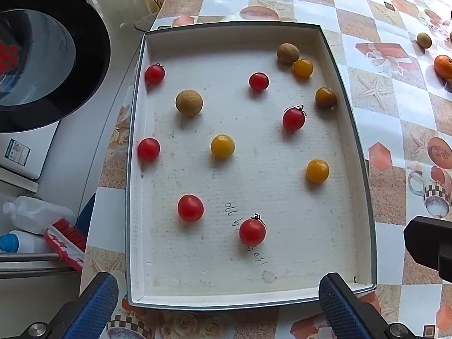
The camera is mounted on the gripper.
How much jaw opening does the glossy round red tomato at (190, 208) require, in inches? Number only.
0.9
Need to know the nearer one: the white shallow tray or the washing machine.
white shallow tray
